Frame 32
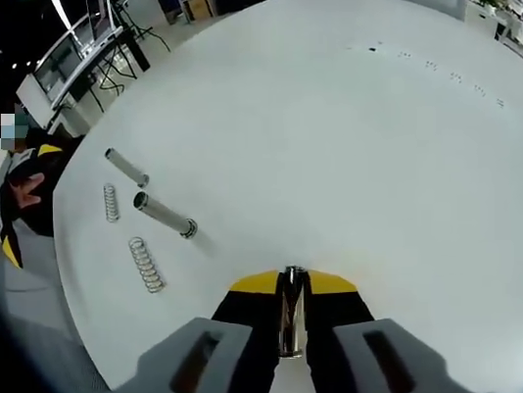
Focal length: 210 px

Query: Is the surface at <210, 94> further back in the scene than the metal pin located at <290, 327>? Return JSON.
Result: {"result": true}
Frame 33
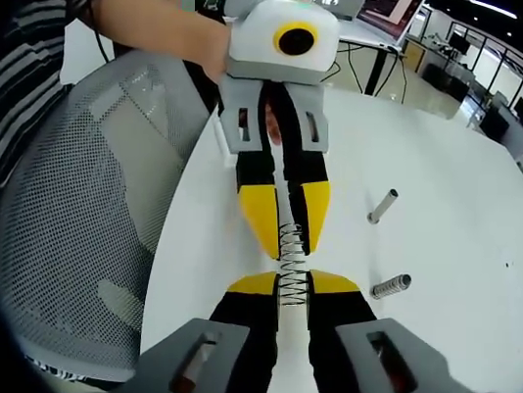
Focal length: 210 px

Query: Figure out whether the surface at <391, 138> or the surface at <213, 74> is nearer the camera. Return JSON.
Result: {"result": "surface at <213, 74>"}
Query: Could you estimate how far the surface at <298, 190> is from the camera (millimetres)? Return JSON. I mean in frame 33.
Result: {"result_mm": 135}
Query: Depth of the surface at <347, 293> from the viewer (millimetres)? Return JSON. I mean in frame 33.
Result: {"result_mm": 79}
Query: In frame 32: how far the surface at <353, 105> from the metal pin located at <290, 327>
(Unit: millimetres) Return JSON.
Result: {"result_mm": 194}
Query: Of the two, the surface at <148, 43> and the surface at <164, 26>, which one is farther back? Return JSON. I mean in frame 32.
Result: {"result": "surface at <164, 26>"}
